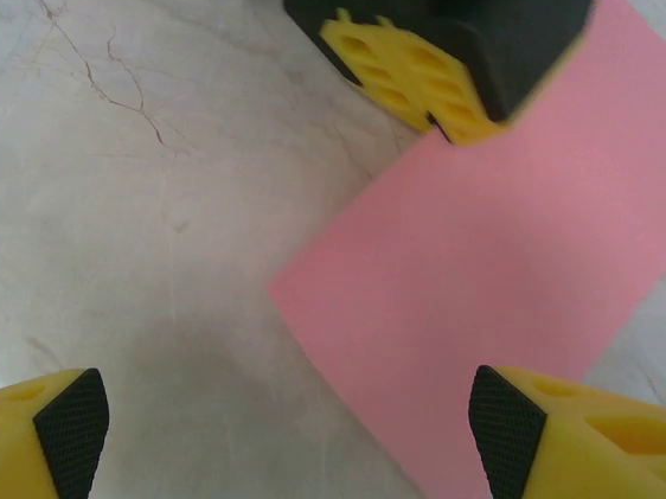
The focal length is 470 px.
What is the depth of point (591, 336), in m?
0.155
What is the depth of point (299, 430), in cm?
13.4
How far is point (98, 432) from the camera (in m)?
0.091
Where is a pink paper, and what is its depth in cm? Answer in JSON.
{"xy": [512, 249], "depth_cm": 15.5}
